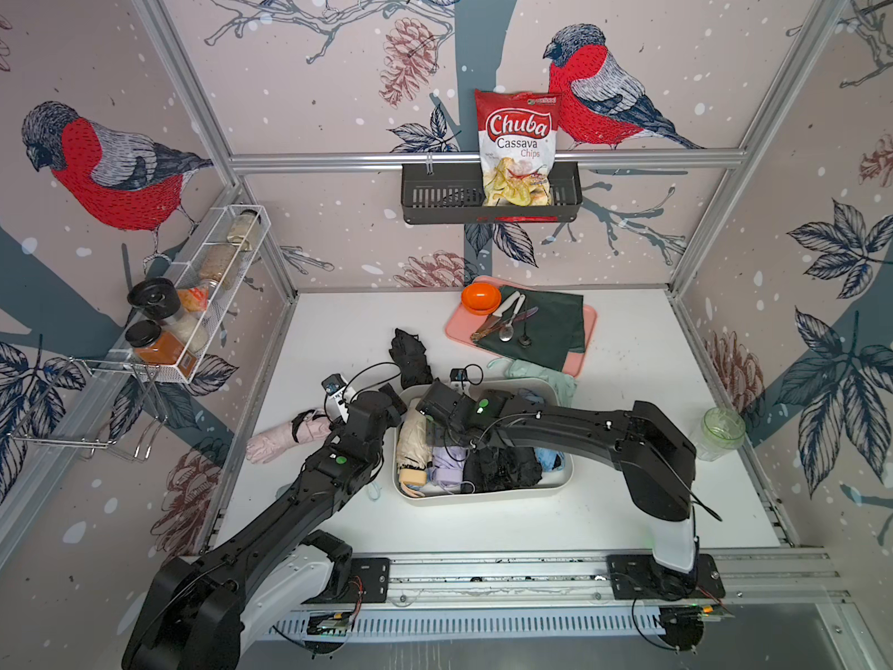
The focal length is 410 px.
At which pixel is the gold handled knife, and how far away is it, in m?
(492, 320), 1.156 m
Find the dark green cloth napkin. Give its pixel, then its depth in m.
(542, 328), 1.119 m
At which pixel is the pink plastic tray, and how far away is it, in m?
(499, 285), 1.229 m
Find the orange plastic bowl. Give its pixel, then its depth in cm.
(479, 298), 116.6 cm
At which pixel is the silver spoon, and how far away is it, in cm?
(507, 332), 112.1 cm
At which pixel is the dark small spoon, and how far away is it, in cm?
(526, 341), 108.0 cm
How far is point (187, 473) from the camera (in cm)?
82.8
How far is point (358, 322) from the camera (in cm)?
115.4
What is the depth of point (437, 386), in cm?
66.4
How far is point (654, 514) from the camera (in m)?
0.502
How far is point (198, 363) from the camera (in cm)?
69.0
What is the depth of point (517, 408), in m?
0.592
